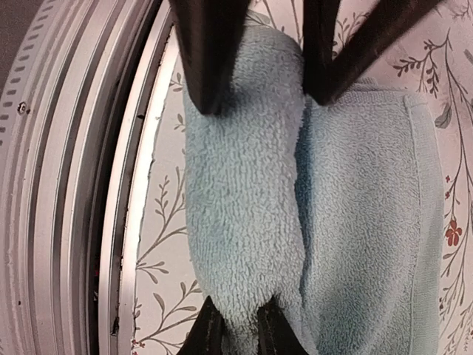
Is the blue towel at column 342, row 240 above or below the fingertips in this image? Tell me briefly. In the image, the blue towel at column 342, row 240 is above the fingertips.
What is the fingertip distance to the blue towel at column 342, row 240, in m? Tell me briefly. The separation between the fingertips and the blue towel at column 342, row 240 measures 0.055 meters.
